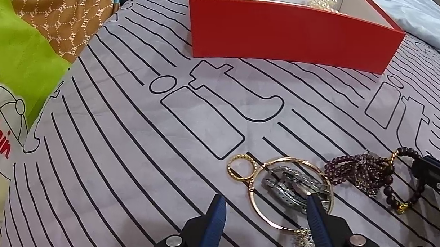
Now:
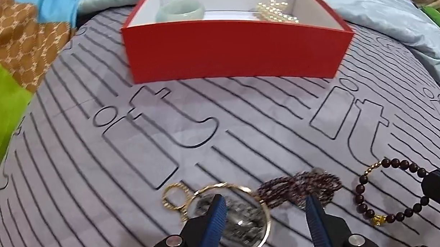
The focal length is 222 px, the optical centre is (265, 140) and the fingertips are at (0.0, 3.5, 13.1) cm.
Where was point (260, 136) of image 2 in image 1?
[322, 118]
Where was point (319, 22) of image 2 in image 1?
[372, 19]
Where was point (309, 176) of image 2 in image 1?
[369, 158]
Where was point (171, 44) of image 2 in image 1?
[240, 21]
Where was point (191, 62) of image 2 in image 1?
[253, 42]
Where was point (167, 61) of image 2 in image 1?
[232, 38]
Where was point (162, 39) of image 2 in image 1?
[232, 15]
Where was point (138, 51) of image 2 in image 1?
[203, 24]
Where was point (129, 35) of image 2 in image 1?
[196, 6]
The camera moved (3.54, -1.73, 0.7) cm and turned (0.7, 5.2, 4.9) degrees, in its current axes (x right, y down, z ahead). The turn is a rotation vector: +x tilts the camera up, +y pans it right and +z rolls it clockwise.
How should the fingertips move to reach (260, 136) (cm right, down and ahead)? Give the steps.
Same point in image 1: (322, 118)
Lens distortion: small
With the camera's turn undone = (322, 118) rotated by (-0.7, -5.2, -4.9) degrees = (299, 117)
Disparity in x = 299 - 260 = 39 px
Pixels from centre = 299 - 265 = 34 px
Depth = (focal length · move right - pixels from centre · move ahead) / disparity = (222 · 3.54 - 34 · 0.7) / 39 = (785.88 - 23.8) / 39 = 762.08 / 39 = 19.5 cm
Right of the camera = (x - centre x) · depth / focal length = (260 - 265) · 19.5 / 222 = -0.4 cm
Down from the camera = (y - centre y) · depth / focal length = (136 - 140) · 19.5 / 222 = -0.4 cm
From the fingertips = (right, down, depth) - fingertips = (-0.4, -0.4, 19.5) - (0.0, 3.5, 13.1) = (-0.4, -3.9, 6.4) cm
Between the fingers? no
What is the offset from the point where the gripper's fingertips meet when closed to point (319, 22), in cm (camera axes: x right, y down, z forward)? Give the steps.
Same point in image 1: (372, 19)
Lens distortion: too large to triangulate
Depth by eye ≈ 26.3 cm
Right of the camera ≈ 7.4 cm
Down from the camera ≈ -16.0 cm
From the fingertips = (right, down, depth) - fingertips = (7.4, -16.0, 26.3) - (0.0, 3.5, 13.1) = (7.4, -19.5, 13.2) cm
Between the fingers? no
